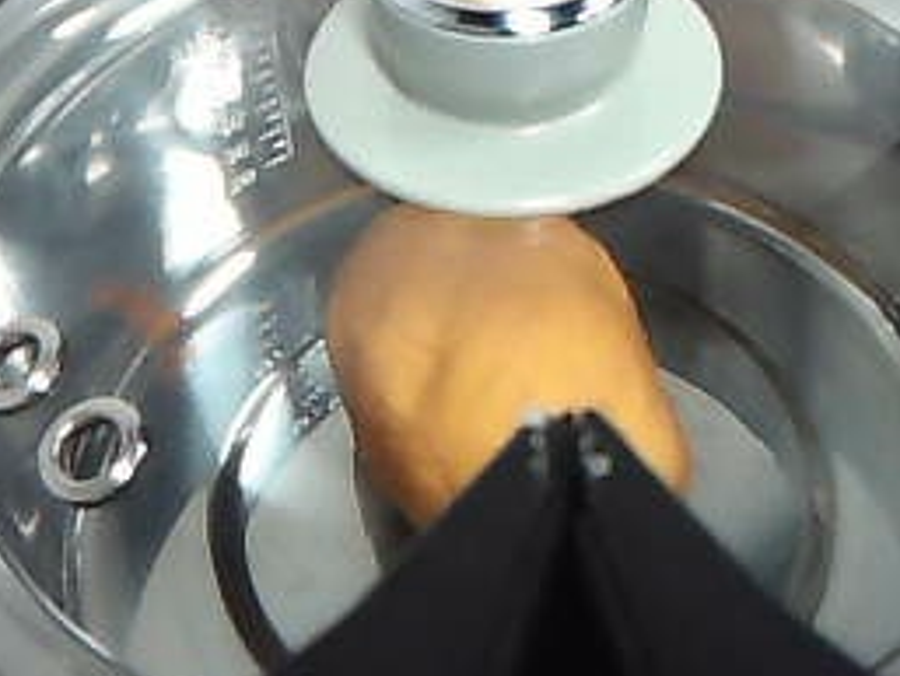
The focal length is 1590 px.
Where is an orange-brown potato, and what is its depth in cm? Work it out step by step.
Location: (474, 327)
Edges: (339, 375), (644, 333)
Apparent size = √((644 - 339)² + (375 - 333)²) = 308 px
Actual size ≈ 6.1 cm
Distance = focal length · actual size / apparent size = 1590 · 6.1 / 308 = 31.5 cm
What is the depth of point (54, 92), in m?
0.325
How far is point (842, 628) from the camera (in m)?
0.348
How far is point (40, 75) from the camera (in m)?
0.324
